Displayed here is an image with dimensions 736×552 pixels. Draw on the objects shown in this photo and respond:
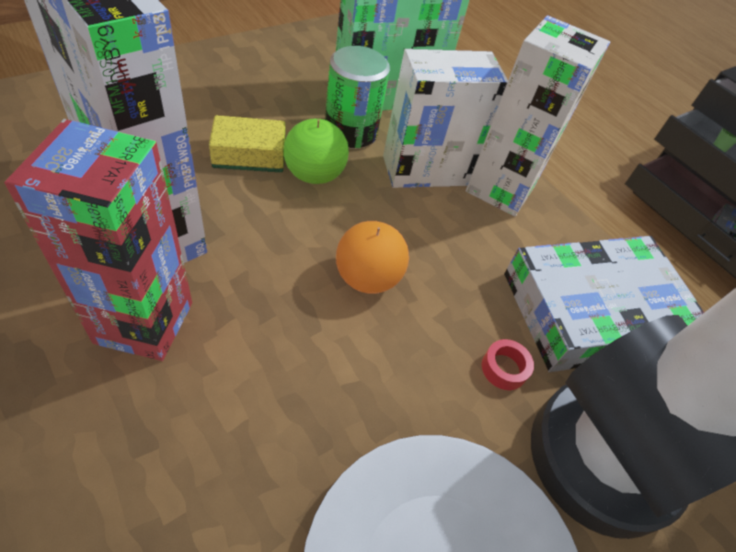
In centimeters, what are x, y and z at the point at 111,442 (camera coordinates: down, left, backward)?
(14.0, 21.6, -44.6)

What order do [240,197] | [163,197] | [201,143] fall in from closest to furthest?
[163,197]
[240,197]
[201,143]

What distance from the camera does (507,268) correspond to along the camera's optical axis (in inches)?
23.98

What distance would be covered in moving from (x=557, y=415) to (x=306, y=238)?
0.32m

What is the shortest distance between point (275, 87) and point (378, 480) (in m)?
0.57

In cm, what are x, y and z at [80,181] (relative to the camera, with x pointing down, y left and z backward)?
(-6.1, 18.6, -34.3)

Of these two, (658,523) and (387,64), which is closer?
(658,523)

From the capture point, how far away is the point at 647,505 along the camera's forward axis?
441mm

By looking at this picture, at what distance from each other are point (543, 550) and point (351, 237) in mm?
323

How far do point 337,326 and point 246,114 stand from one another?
357 millimetres

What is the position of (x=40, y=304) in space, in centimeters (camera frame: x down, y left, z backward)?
(2.8, 31.7, -51.4)

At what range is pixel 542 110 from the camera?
56.9cm

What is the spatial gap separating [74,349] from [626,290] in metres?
0.56

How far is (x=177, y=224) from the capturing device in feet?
1.71

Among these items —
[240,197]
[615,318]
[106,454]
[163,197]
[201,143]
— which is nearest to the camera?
[163,197]

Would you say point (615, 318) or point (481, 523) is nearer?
point (481, 523)

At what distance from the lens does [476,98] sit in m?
0.59

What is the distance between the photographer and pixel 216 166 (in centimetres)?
65.5

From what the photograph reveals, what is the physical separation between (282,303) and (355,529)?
231 mm

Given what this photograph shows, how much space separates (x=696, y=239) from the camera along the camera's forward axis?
1868mm

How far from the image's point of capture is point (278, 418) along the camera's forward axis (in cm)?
47.9

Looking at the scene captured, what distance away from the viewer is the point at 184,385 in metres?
0.49
